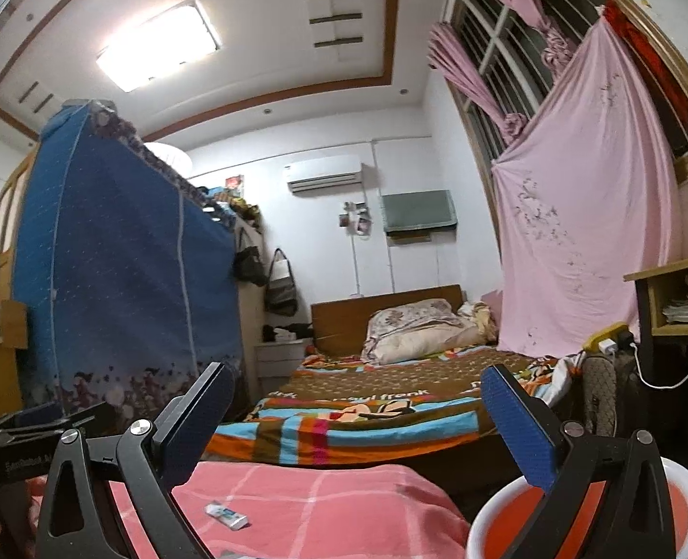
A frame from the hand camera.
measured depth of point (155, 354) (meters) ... 1.03
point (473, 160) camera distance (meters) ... 2.07
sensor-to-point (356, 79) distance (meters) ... 2.72
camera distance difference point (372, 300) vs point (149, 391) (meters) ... 1.76
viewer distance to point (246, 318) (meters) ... 2.25
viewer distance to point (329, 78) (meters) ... 2.70
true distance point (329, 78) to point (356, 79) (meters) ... 0.31
